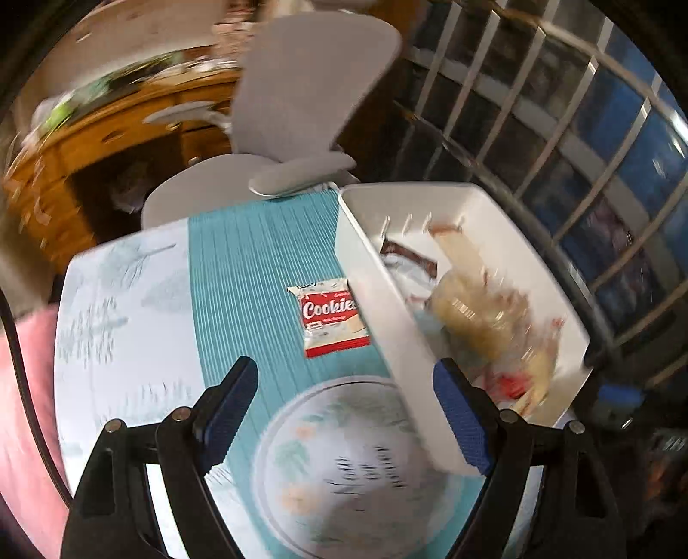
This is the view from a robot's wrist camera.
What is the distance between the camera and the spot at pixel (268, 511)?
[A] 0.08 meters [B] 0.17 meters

[B] 0.17 meters

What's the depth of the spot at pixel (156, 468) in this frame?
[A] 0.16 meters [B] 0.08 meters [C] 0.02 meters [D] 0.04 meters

[A] 0.16 meters

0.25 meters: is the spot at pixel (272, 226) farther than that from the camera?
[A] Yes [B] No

[A] Yes

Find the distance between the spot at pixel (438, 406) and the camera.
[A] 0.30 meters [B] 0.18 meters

[B] 0.18 meters

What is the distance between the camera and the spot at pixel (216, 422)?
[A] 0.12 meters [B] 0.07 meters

[B] 0.07 meters

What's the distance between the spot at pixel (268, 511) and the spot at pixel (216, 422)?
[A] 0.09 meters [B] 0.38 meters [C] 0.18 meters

[C] 0.18 meters

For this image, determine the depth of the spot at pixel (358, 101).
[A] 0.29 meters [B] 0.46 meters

[B] 0.46 meters

